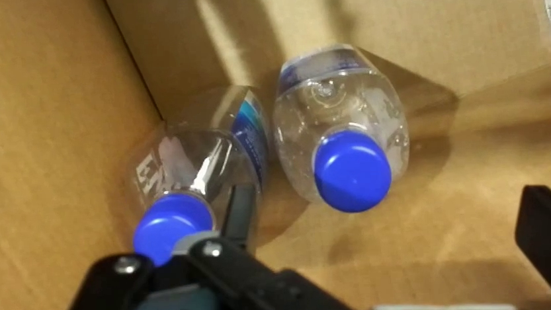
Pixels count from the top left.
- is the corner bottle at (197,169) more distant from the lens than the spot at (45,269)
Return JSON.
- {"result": true}
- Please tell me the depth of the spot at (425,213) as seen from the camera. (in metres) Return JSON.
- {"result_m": 0.218}
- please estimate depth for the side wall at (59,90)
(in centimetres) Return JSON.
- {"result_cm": 24.9}
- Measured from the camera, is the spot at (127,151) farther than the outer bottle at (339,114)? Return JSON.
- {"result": true}
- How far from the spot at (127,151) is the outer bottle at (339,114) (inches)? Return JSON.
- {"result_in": 5.6}
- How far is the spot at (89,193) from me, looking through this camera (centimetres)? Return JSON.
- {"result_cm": 24.0}
